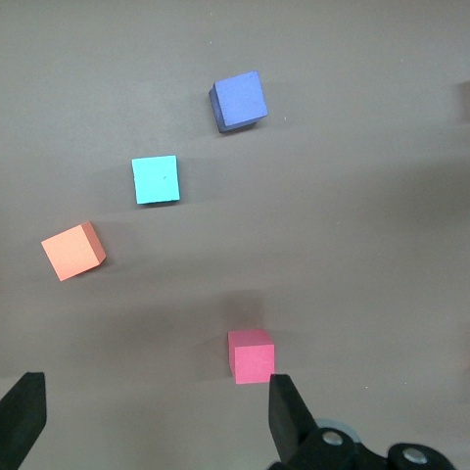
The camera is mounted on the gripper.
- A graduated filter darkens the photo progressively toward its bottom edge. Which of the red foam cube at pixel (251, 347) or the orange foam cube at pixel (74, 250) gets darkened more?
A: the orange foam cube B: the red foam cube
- B
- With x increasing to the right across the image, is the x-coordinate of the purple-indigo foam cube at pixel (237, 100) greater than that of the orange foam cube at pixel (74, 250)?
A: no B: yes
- B
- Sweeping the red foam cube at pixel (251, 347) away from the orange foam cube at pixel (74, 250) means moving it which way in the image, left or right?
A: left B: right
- B
